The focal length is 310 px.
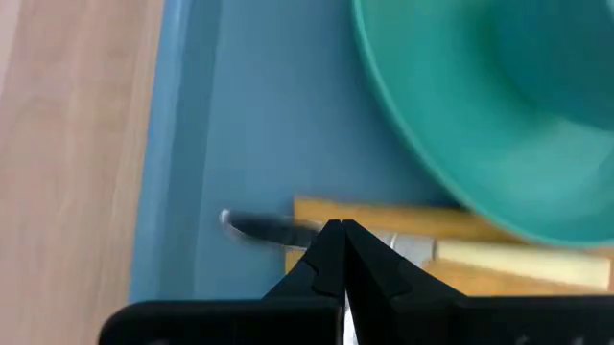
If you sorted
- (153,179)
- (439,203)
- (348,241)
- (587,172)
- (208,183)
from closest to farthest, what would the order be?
1. (348,241)
2. (153,179)
3. (208,183)
4. (439,203)
5. (587,172)

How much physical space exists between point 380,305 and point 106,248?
11.9cm

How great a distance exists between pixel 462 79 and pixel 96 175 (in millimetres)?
192

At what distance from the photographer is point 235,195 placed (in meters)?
0.14

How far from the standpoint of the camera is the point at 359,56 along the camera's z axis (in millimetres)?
171

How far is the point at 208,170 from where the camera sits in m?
0.14

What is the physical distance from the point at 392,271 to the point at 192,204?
93 millimetres

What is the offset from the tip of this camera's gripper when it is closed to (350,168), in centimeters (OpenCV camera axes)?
(1.1, -2.3, 5.1)

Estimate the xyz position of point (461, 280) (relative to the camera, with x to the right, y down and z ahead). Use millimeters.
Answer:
(78, 53, 157)

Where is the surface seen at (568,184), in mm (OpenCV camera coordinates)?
(156, 5, 185)

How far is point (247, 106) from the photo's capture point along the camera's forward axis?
150 mm

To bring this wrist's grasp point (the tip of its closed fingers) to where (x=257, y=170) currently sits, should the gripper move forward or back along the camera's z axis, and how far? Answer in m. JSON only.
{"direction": "forward", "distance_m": 0.038}

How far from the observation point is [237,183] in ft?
0.47

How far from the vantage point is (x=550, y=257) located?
16.6 centimetres

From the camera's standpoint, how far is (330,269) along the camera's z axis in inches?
2.75

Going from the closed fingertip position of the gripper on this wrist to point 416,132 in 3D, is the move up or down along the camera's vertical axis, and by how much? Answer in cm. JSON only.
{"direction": "up", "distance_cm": 4.1}

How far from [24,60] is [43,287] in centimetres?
9.5

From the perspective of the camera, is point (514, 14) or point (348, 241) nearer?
point (348, 241)

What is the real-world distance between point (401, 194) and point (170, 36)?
0.428 feet

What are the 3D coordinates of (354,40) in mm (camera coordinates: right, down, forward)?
(25, -75, 171)

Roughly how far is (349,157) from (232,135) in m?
0.06

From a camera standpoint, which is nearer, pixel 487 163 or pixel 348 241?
pixel 348 241

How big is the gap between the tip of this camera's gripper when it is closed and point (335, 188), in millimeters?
49

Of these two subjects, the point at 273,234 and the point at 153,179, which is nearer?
the point at 153,179

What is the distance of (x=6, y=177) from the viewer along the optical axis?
4.84 inches

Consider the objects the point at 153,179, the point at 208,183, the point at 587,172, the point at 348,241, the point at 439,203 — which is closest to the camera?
the point at 348,241

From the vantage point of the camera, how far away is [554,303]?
0.04 m
